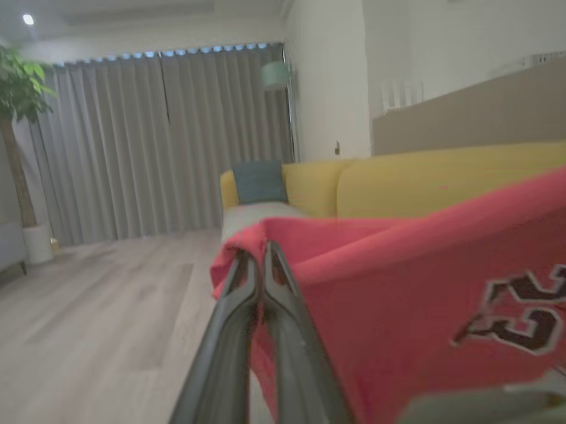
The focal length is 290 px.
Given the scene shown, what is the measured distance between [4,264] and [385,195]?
106.46 inches

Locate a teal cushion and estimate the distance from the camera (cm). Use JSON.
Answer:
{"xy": [259, 181], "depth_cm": 261.9}

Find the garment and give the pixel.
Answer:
(412, 283)

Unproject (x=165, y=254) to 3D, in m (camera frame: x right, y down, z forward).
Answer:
(-1.055, 0.383, 2.495)

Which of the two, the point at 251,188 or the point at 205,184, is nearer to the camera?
the point at 251,188

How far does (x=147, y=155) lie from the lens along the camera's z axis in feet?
10.816

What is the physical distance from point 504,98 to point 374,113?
85.2 centimetres

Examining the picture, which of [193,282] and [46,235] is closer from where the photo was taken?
[193,282]

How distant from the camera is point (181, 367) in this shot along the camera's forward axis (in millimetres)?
989

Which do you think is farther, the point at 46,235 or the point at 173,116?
the point at 173,116

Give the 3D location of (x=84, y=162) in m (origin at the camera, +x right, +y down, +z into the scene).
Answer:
(-2.309, -0.578, 3.165)

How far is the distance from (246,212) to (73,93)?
2648mm

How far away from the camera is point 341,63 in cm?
202.0

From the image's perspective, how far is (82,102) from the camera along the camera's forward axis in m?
3.094

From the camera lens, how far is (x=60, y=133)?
10.105 ft

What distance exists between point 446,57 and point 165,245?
104.78 inches

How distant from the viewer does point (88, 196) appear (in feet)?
10.544

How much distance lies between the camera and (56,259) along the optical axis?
8.696 feet

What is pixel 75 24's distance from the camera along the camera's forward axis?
2.825m
